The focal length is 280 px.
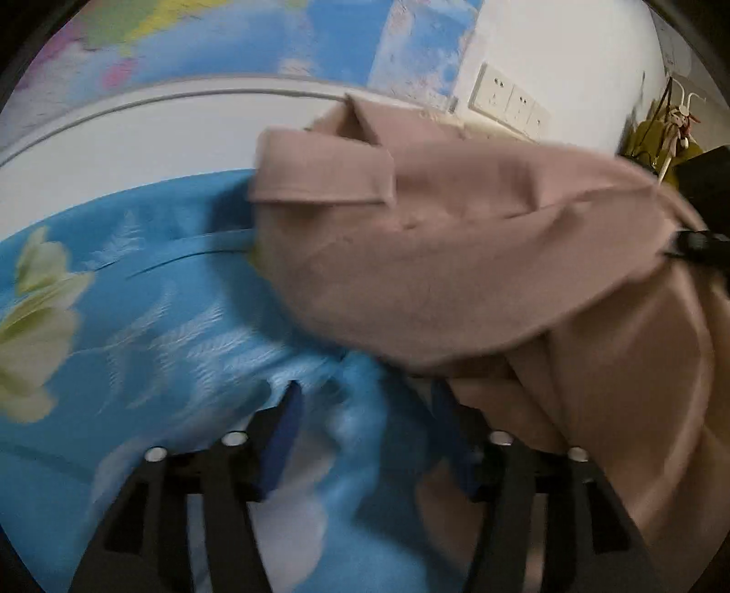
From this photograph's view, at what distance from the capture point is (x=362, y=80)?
0.238m

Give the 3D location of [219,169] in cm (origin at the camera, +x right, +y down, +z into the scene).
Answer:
(-15.3, -15.3, 24.4)

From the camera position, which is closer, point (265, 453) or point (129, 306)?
point (265, 453)

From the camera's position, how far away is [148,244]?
0.223 m

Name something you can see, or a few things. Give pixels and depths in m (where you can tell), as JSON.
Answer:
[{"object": "blue flowered bedsheet", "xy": [137, 319], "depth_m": 0.159}, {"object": "dusty-pink zip jacket", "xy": [456, 256]}]

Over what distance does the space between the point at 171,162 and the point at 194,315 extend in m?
0.178

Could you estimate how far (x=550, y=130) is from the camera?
1.330 ft

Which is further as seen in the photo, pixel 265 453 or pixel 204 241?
pixel 204 241

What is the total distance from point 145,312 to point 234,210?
153 millimetres

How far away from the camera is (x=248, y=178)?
262 mm

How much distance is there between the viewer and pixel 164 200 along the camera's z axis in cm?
22.0

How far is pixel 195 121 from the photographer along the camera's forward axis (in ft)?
0.627

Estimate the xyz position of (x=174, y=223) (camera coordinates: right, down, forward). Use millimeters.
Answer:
(-199, -94, 237)

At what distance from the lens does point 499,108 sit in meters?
0.331

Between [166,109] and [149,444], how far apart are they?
279 mm

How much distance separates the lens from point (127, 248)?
8.35 inches

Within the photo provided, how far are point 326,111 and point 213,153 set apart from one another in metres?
0.131
